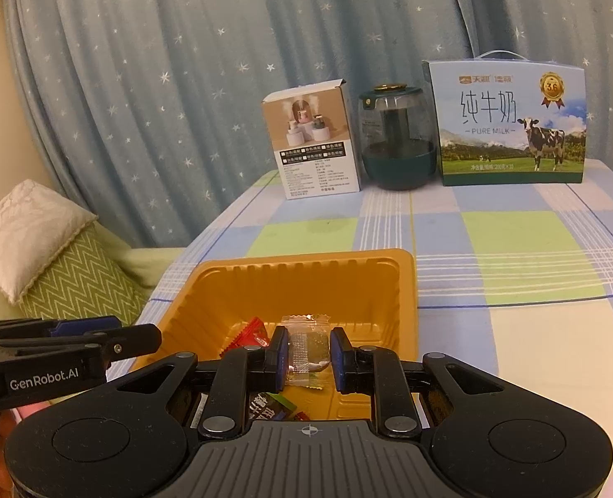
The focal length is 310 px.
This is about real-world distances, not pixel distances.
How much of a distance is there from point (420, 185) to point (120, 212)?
1.109 meters

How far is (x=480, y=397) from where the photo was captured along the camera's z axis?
59mm

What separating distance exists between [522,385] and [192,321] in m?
0.298

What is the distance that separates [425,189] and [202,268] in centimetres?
36.2

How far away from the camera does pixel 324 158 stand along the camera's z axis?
0.504 meters

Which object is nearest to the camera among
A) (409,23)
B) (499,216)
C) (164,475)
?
(164,475)

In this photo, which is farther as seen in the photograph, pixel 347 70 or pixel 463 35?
pixel 347 70

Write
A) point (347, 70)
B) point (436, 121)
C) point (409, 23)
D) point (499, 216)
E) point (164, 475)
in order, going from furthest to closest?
point (347, 70)
point (409, 23)
point (436, 121)
point (499, 216)
point (164, 475)

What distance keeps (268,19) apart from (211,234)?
1.650 ft

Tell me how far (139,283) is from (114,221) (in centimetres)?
31.0

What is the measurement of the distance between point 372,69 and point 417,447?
757 mm

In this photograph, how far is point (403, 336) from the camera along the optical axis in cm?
18.6

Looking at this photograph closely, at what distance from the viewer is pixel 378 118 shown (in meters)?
0.436

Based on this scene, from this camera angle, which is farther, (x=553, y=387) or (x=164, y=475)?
(x=553, y=387)

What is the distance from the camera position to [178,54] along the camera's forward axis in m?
0.661

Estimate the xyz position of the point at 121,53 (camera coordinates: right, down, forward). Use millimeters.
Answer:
(-593, -633, 716)

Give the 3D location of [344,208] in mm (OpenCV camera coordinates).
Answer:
(60, -63, 483)

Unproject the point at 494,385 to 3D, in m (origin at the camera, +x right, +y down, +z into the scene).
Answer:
(0.049, 0.035, 0.064)

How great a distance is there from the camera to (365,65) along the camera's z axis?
630mm

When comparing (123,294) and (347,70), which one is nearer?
(347,70)

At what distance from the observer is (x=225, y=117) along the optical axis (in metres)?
0.751

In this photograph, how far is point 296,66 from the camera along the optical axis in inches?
24.85

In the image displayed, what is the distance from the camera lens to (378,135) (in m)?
0.450
